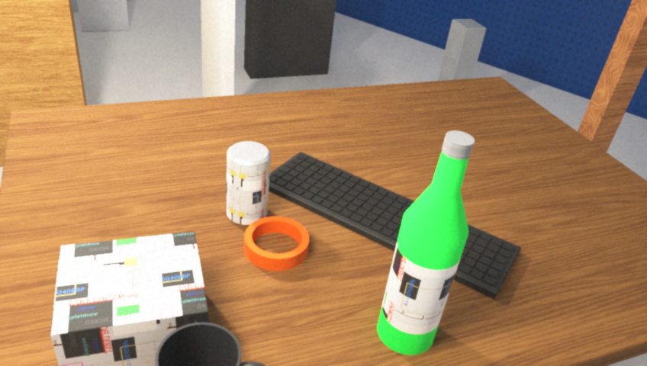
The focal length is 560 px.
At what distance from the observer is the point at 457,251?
0.626 metres

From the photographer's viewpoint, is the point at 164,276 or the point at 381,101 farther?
the point at 381,101

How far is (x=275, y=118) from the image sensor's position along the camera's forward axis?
1.194 m

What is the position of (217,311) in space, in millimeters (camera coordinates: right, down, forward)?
(-141, 171, 744)

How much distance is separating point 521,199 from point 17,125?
0.961m

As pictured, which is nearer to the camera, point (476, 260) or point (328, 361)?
point (328, 361)

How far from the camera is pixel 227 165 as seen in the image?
84.8 centimetres

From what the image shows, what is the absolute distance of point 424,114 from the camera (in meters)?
1.284

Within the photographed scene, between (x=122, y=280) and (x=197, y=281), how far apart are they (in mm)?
86

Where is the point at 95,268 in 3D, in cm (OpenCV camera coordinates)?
(-26.7, 10.1, 65.7)

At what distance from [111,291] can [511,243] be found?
60.9cm

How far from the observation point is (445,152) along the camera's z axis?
0.580m

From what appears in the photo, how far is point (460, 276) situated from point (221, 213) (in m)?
0.389

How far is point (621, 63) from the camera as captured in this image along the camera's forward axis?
1.453m

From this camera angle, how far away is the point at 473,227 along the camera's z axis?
930mm

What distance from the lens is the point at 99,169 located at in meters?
0.977

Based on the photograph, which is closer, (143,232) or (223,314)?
(223,314)
